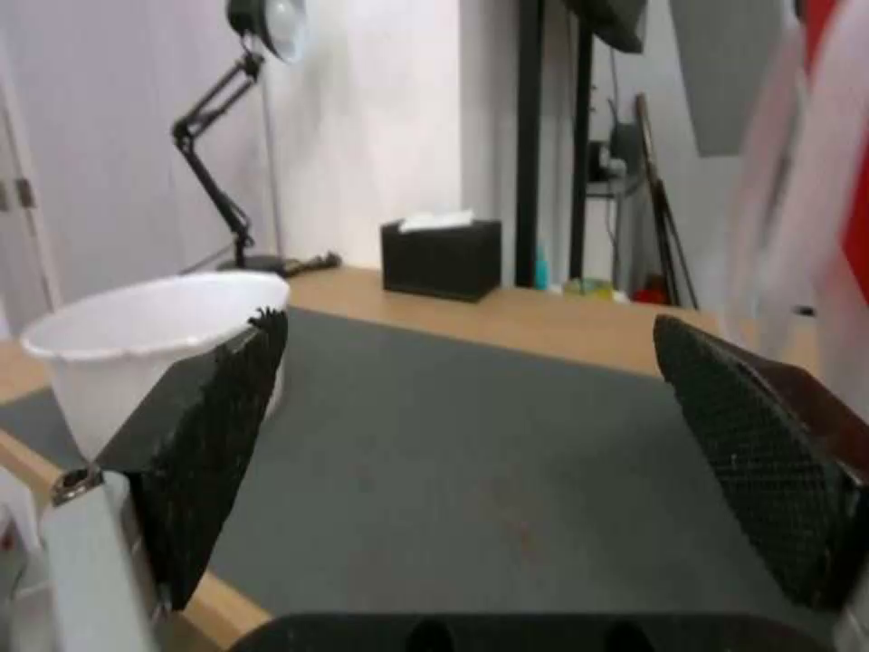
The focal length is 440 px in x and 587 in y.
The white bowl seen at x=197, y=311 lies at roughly 53.5 centimetres from the camera.
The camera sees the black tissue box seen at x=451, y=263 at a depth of 77.7 centimetres.
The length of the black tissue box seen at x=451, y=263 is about 22.4 centimetres.
